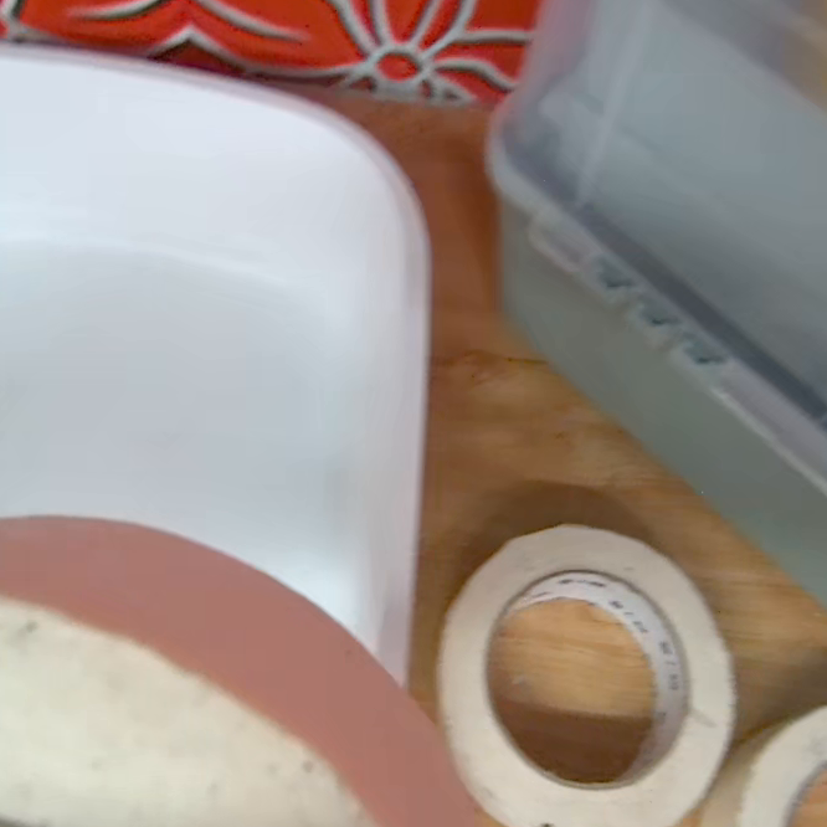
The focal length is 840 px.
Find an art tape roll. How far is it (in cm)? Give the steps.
Pixel: (573, 563)
Edge pixels: (437, 685), (733, 685)
Size in pixels = 733 - 437 = 296 px
True size ~ 11.7 cm
Depth = focal length * true size / size in pixels = 840 * 11.7 / 296 = 33.2 cm
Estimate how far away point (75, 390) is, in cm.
39.2
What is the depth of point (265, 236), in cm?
40.1
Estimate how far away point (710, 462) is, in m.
0.348
